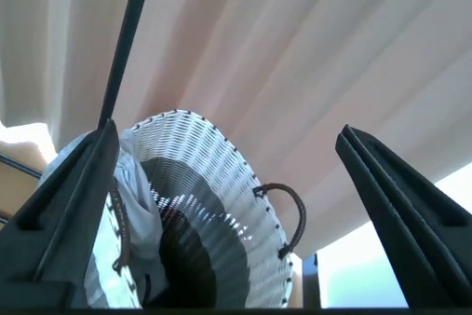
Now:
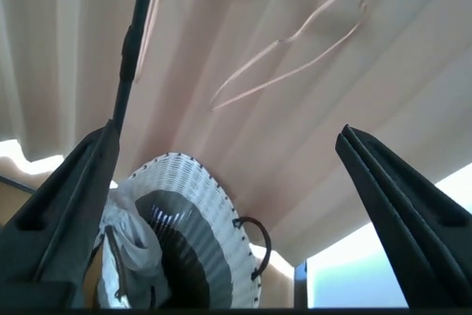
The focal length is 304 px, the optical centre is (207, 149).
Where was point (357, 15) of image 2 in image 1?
out of view
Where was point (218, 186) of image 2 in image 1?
[235, 150]
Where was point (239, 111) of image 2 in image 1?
[260, 65]
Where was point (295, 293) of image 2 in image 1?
[304, 290]
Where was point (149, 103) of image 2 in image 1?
[154, 55]
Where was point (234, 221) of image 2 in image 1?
[255, 190]
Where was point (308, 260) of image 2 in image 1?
[318, 252]
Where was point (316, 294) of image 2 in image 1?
[330, 289]
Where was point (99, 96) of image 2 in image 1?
[94, 44]
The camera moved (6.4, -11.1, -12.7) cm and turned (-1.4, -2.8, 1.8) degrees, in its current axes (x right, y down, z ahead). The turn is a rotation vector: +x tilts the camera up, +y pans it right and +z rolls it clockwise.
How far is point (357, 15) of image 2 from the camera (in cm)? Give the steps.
In image 1: out of view, so can't triangulate
Depth by eye ~ 56.3 cm
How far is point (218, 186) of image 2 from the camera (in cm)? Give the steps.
In image 1: (235, 150)
Lens distortion: small
Without the rotation = (235, 150) rotated by (1.4, 2.8, -1.8) degrees = (250, 141)
Disparity in y = 141 - 186 = -45 px
Pixels from centre = 141 - 149 = -8 px
Depth = (focal length * move down - pixels from centre * move ahead) / disparity = (304 * (-11.1) - (-8) * (-12.7)) / (-45) = (-3374.4 - 101.6) / (-45) = -3476 / (-45) = 77.2 cm
